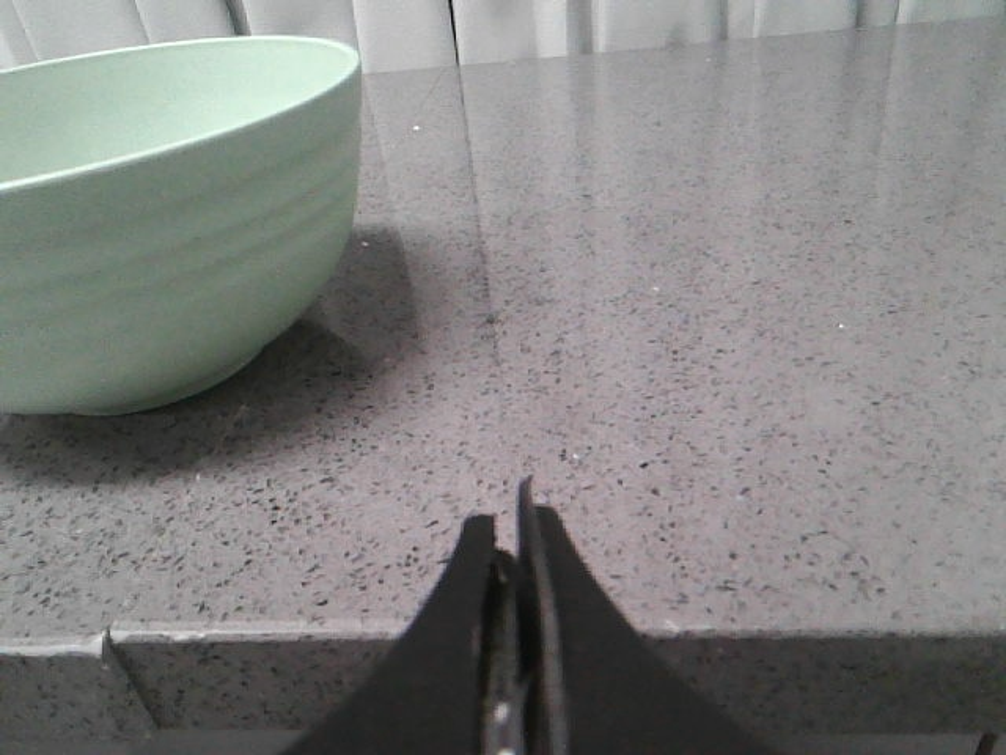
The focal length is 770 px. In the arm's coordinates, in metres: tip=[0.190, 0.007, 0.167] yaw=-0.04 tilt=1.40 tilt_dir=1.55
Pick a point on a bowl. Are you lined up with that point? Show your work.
Bowl: at (159, 219)
Spot straight below the gripper: below the image
Offset right in the image ≈ -0.087 m
Offset up in the image ≈ 0.106 m
Image right, in the arm's axes = (cos(yaw), sin(yaw)) = (cos(-0.04), sin(-0.04)) = (0.999, -0.040)
Image up, in the arm's axes = (-sin(yaw), cos(yaw)) = (0.040, 0.999)
Move = offset right × image right + offset up × image up = -0.087 × (0.999, -0.040) + 0.106 × (0.040, 0.999) = (-0.083, 0.109) m
Goal = tip + move = (0.190, 0.007) + (-0.083, 0.109) = (0.107, 0.116) m
Length of the move = √((-0.083)² + 0.109²) = 0.137 m
Lined up (within 0.02 m)? 0.137 ≥ 0.02, so no
